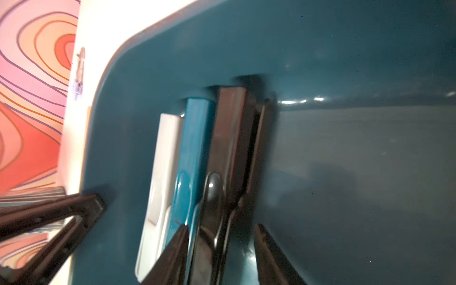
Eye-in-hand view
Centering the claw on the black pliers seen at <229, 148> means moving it 0.004 m to the right and 0.041 m up.
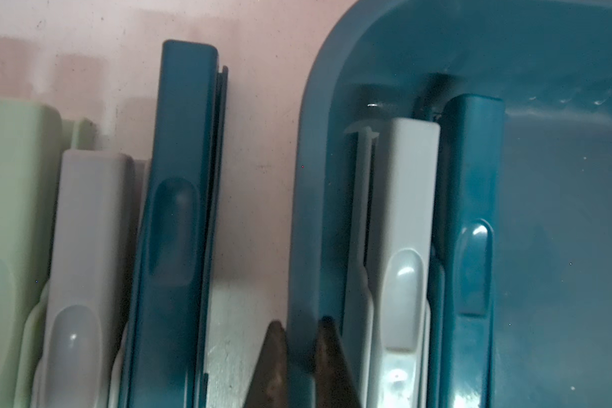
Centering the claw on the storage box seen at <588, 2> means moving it 0.100 m to the right and 0.080 m up.
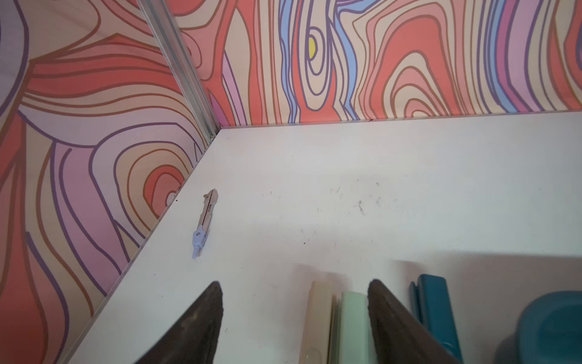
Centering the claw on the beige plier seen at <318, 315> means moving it 0.024 m to the right and 0.087 m down.
